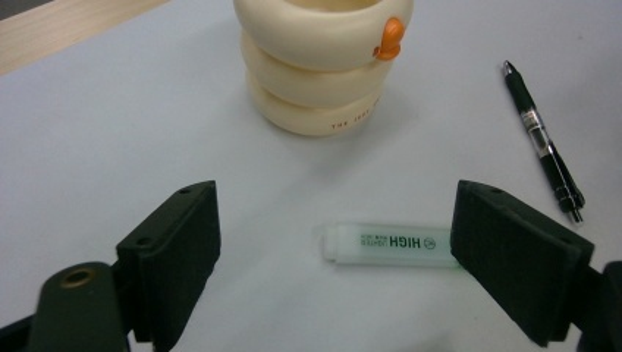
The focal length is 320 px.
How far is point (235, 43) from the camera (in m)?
0.28
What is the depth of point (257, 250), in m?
0.20
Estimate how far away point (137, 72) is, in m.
0.26
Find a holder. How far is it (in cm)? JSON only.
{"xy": [323, 62], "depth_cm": 16.8}
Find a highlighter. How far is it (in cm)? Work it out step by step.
Location: (389, 245)
Endpoints: (388, 264), (390, 225)
Size in the image = sqrt((390 - 388)**2 + (264 - 225)**2) = 39 px
Physical size ~ 2.4 cm
Distance = focal length * physical size / size in the image = 320 * 2.4 / 39 = 19.7 cm
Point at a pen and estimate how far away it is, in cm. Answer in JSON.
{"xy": [542, 144], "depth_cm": 24.0}
